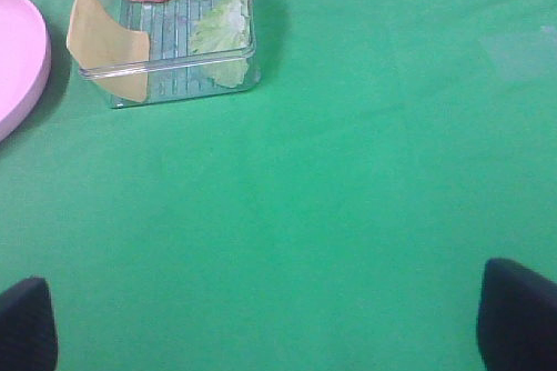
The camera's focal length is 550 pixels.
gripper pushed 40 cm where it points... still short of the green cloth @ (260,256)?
No
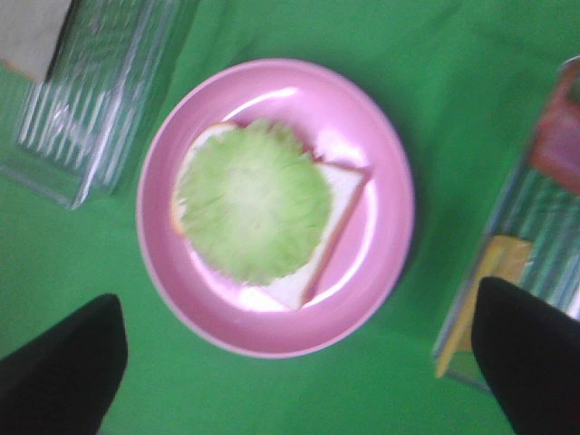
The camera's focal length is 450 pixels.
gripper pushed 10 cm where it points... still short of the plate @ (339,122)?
Yes
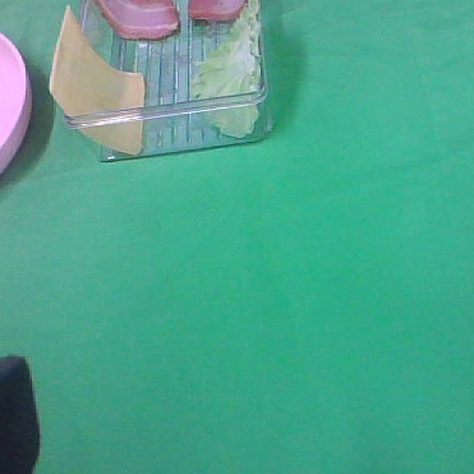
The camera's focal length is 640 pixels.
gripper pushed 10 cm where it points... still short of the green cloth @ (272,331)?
Yes
